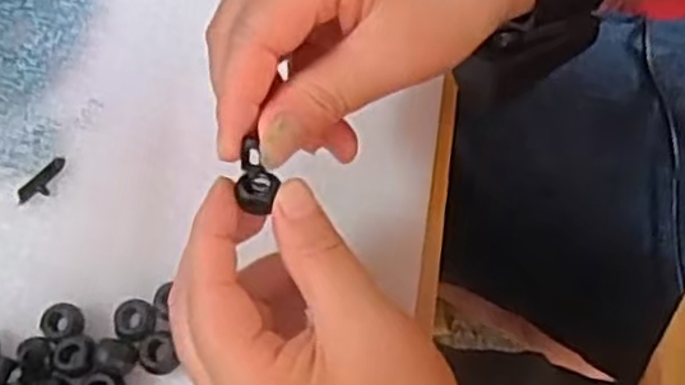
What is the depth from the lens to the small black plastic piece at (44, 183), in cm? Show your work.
Opposite edges: (18, 203), (66, 161)
True size parallel to the image plane ≈ 3.0 cm
Size in pixels = √((66 − 18)² + (203 − 161)²) = 64 px
Focal length ≈ 850 px
Depth = focal length × true size / size in pixels = 850 × 3.0 / 64 = 39.8 cm
